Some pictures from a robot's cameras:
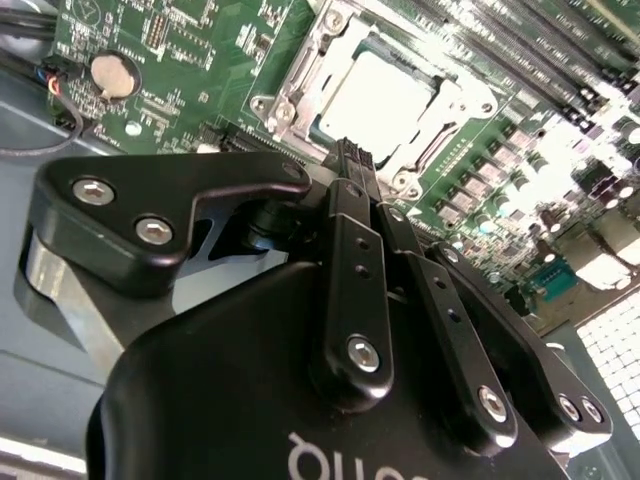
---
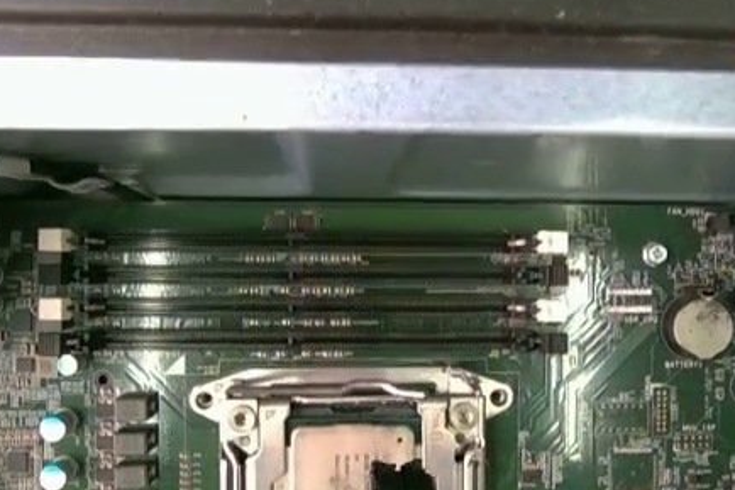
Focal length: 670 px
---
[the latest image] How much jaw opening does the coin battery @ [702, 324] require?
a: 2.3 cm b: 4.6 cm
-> a
